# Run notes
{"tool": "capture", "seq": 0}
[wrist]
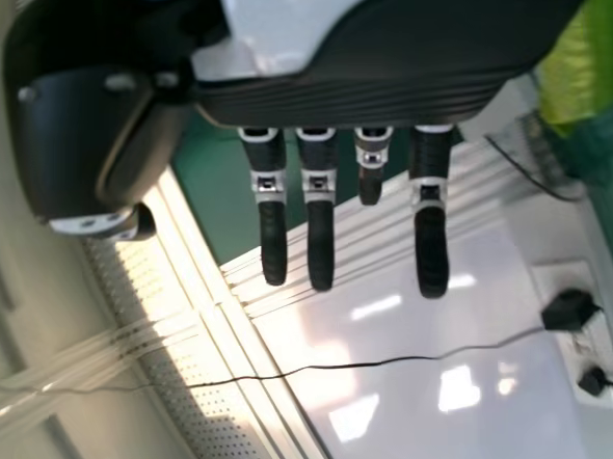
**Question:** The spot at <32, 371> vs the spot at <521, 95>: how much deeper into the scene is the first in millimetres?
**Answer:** ~272 millimeters

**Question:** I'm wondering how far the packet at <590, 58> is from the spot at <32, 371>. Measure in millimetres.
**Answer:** ~936 millimeters

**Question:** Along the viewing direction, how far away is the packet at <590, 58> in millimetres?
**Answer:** ~124 millimeters

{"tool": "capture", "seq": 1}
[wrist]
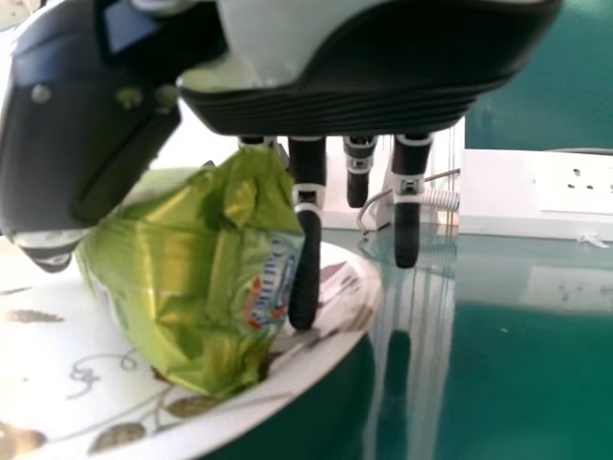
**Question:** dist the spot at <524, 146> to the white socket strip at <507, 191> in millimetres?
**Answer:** ~107 millimeters

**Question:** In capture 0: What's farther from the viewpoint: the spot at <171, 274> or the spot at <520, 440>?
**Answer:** the spot at <171, 274>

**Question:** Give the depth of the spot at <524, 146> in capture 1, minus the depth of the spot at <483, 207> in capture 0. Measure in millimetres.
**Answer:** -84 millimeters

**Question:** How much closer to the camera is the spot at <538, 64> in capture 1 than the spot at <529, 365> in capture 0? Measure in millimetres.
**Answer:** 110 millimeters

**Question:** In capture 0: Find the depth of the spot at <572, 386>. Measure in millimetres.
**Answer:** ~512 millimeters

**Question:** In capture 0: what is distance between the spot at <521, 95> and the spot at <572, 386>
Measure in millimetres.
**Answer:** ~467 millimeters

